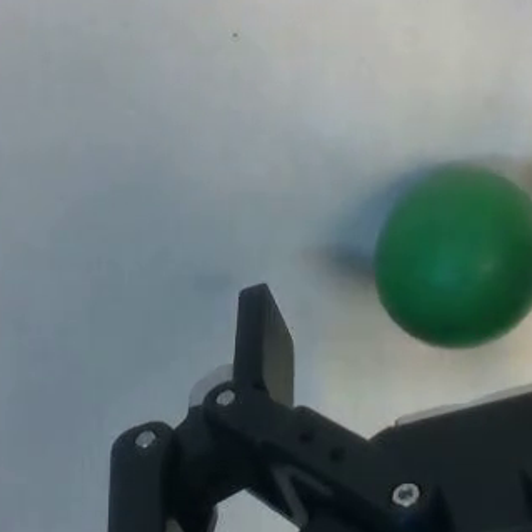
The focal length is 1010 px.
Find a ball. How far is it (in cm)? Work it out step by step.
Position in the image: (462, 257)
Endpoints: (422, 339), (503, 177)
Apparent span = √((503 - 422)² + (339 - 177)²) = 181 px
Actual span ≈ 4.3 cm
Depth = focal length · actual span / apparent span = 1010 · 4.3 / 181 = 24.0 cm
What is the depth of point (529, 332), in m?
0.296
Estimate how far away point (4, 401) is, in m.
0.311
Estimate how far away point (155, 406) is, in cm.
31.4
